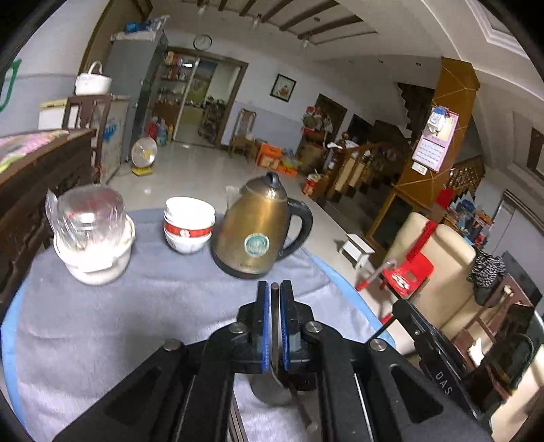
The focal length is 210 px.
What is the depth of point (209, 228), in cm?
45.1
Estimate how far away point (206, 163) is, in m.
3.173
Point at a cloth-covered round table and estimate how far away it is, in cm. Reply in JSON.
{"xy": [102, 323], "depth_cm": 24.5}
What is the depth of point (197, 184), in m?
2.348
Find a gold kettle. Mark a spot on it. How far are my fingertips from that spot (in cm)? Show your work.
Where the fingertips would meet: pixel (271, 288), depth ≈ 13.1 cm
Gold kettle: pixel (252, 227), depth ≈ 42.4 cm
Ahead = object depth - fingertip depth = 42.4 - 13.1 = 29.3 cm
Right of the fingertips ≈ -3.8 cm
Down from the fingertips ≈ -4.8 cm
Distance = √(ahead² + right² + down²) = √(29.3² + (-3.8)² + (-4.8)²) = 29.9 cm
